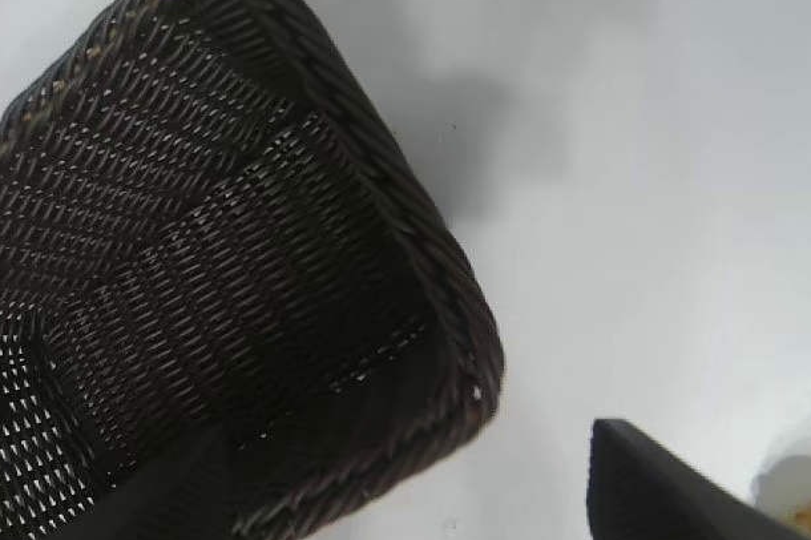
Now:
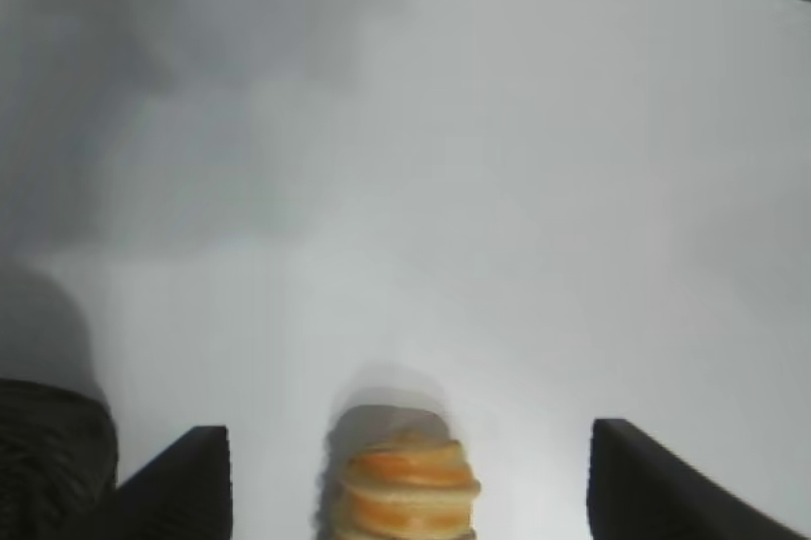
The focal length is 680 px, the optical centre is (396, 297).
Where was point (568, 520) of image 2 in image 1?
out of view
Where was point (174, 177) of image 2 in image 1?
[674, 168]
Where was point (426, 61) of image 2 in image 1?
out of view
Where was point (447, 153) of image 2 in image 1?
out of view
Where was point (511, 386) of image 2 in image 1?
out of view
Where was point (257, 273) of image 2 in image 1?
[733, 286]
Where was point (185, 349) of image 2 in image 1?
[633, 342]
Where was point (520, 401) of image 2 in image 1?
out of view
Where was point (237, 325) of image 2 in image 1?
[695, 333]
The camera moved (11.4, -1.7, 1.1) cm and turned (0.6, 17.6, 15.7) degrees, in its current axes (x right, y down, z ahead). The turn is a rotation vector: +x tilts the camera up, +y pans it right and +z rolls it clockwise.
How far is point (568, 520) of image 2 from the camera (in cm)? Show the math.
Match in image 1: out of view, so can't triangulate
Estimated depth ≈ 33.5 cm
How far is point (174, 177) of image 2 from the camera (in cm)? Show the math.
Match in image 1: (674, 168)
Lens distortion: small
Without the rotation = (674, 168) rotated by (-0.6, -17.6, -15.7) degrees = (413, 145)
Disparity in x = 413 - 174 = 239 px
Pixels from centre = 413 - 396 = 17 px
Depth = (focal length * move right - pixels from centre * move ahead) / disparity = (680 * 11.4 - 17 * 1.1) / 239 = (7752 - 18.7) / 239 = 7733.3 / 239 = 32.4 cm
